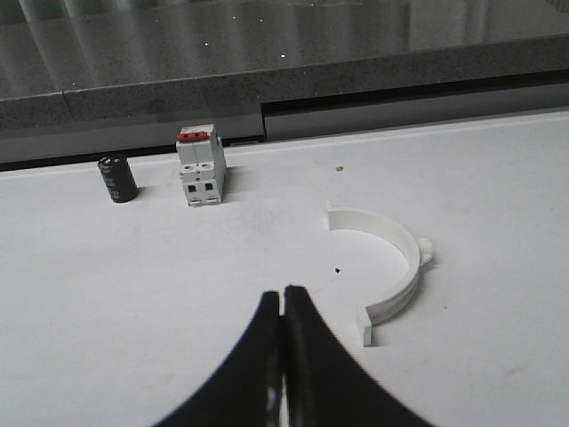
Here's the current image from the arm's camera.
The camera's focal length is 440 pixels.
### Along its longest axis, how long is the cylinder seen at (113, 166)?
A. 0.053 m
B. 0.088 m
A. 0.053 m

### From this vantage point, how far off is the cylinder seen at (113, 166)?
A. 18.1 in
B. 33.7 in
A. 18.1 in

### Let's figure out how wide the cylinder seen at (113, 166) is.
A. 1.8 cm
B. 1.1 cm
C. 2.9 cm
C. 2.9 cm

